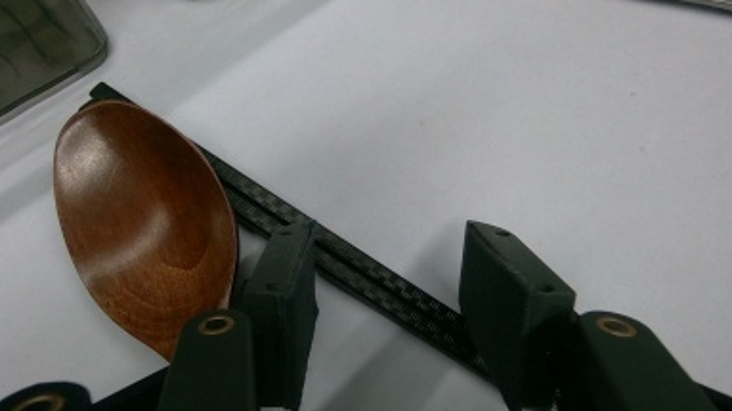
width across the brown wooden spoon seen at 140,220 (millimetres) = 41
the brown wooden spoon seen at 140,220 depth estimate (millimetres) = 107
